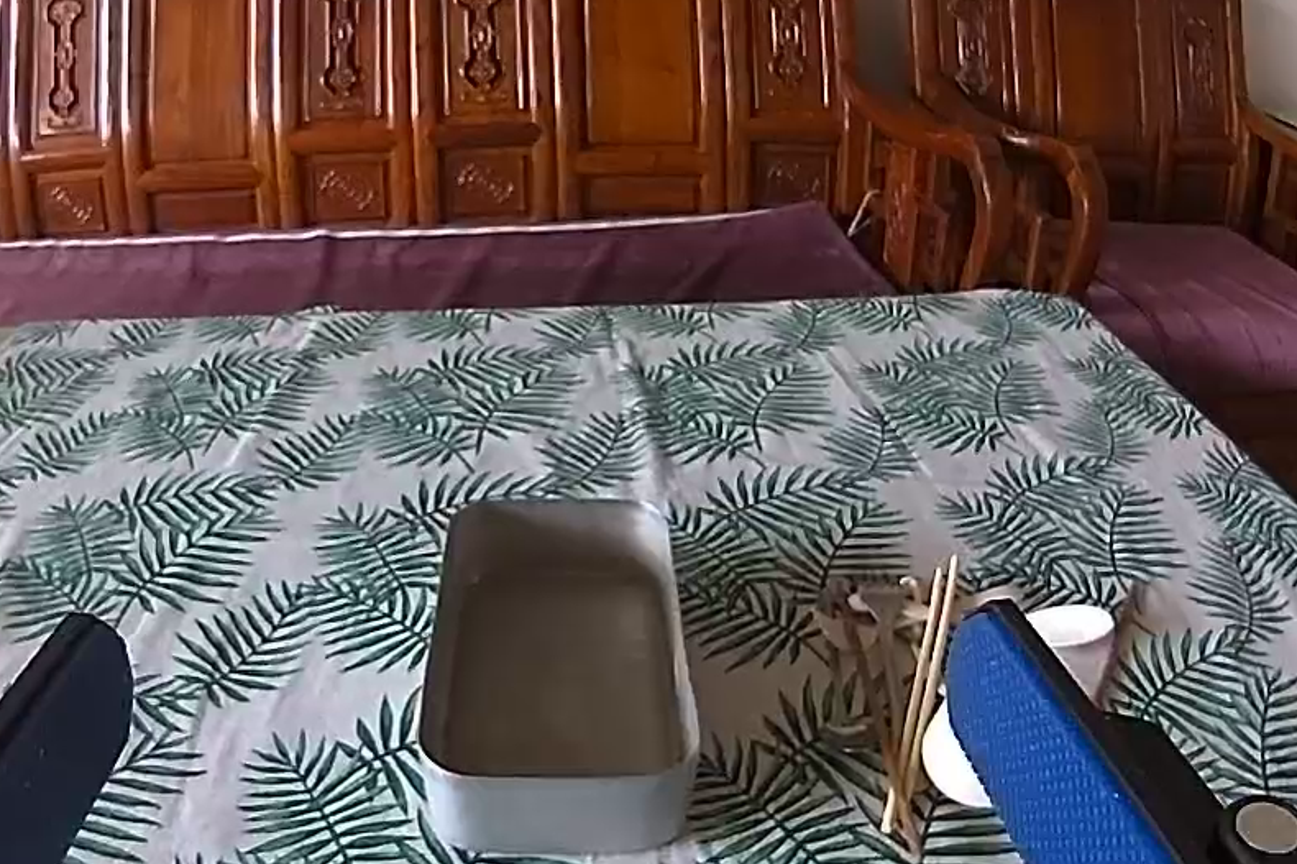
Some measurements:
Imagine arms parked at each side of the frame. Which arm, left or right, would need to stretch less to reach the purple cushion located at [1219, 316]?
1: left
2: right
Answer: 2
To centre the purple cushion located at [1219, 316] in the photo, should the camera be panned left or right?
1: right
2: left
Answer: 1
